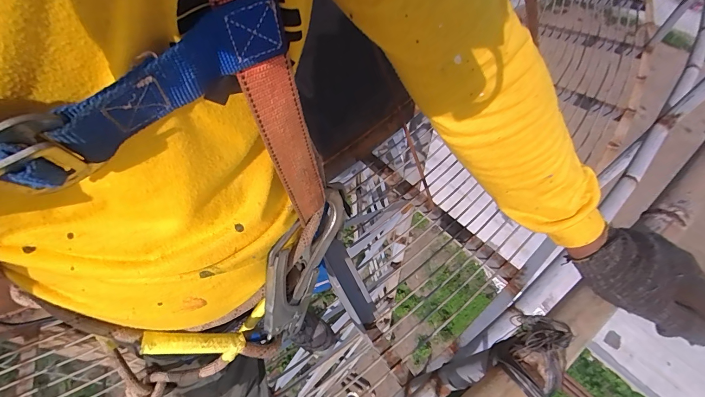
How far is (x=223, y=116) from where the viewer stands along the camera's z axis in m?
0.240

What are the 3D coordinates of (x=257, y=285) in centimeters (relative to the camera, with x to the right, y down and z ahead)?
(-10.4, 9.5, 37.2)

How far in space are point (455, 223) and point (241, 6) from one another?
1329 mm

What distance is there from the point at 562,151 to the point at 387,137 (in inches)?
52.84

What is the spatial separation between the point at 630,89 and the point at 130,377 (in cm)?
210.5

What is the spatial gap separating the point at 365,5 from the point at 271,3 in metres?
0.066

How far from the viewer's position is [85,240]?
248mm

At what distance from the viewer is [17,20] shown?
14.8cm

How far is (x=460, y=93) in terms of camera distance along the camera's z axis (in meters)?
0.275

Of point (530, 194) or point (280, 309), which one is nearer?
point (530, 194)

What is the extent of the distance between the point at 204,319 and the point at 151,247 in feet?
0.407

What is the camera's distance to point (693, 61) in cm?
106.5

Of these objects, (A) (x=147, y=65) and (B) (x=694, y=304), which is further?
(B) (x=694, y=304)

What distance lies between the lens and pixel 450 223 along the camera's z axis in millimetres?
1412

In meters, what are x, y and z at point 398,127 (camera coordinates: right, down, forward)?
(0.221, -0.341, 1.627)

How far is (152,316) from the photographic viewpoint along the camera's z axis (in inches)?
12.38

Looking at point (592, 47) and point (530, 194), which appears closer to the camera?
point (530, 194)

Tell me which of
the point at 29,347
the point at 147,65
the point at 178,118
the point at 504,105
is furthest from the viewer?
the point at 29,347

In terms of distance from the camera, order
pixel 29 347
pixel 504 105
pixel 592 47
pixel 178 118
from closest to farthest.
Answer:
pixel 178 118, pixel 504 105, pixel 29 347, pixel 592 47

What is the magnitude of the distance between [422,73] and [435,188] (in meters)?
1.251

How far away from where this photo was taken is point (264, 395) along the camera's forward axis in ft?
2.657

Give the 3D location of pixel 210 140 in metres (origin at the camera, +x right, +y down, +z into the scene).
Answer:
(-0.103, -0.042, 0.246)

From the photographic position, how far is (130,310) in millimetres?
304
